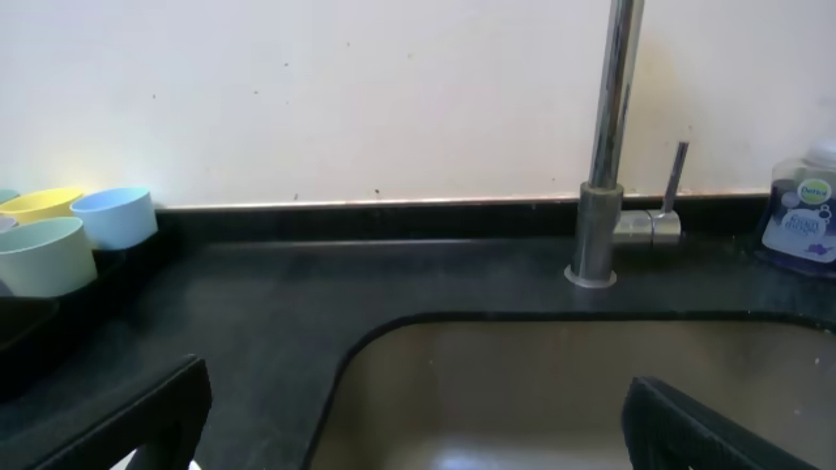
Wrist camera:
The teal cup at <47, 266>: left or right of the hand? Return JSON.
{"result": "left"}
How far are you from the tap? Measure from the fingertips. [centimeters] Round it. Return JSON.
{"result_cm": 33}
How far does the arm still need to advance before the fingertips are even with the teal cup at <47, 266> (centimeters)? Round it. Return JSON.
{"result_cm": 21}
